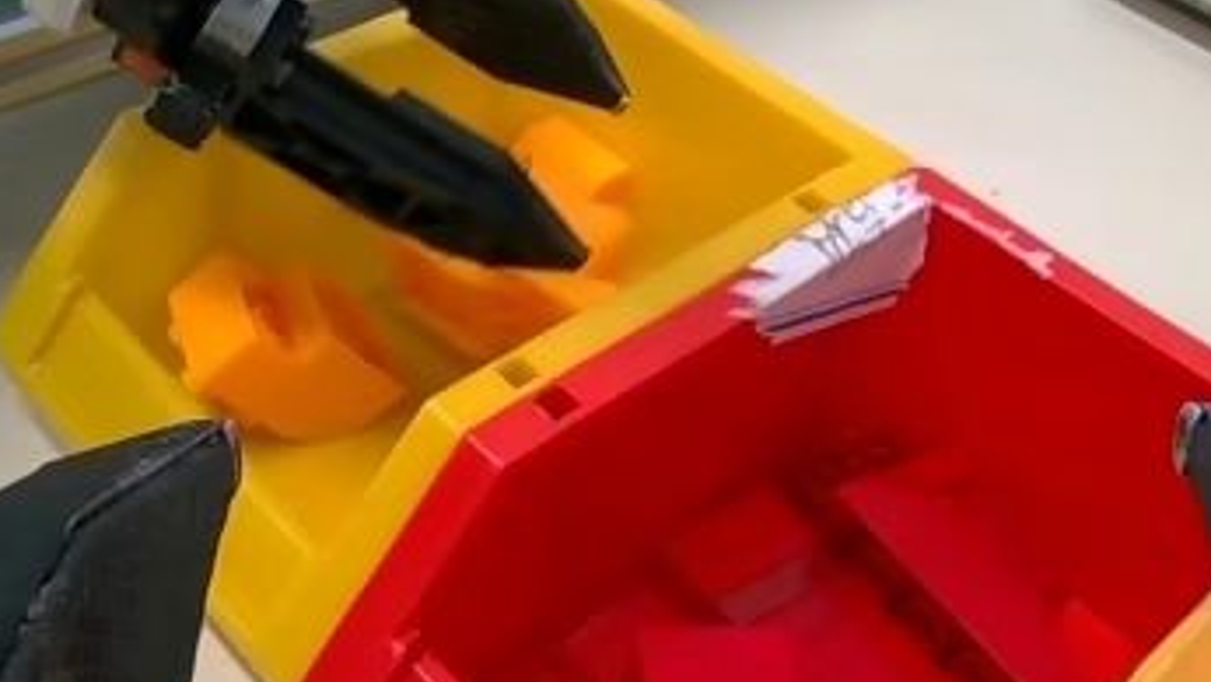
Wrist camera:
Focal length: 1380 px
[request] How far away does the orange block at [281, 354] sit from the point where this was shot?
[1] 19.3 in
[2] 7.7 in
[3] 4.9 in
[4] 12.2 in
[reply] [4]
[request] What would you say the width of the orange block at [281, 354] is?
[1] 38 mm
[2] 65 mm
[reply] [1]
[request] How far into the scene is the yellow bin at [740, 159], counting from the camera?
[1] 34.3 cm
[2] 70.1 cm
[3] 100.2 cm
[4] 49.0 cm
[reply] [1]
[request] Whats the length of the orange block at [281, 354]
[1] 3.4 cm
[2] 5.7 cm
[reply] [2]
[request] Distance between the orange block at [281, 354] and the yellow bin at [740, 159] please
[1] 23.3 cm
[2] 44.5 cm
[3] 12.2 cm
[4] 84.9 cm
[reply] [3]
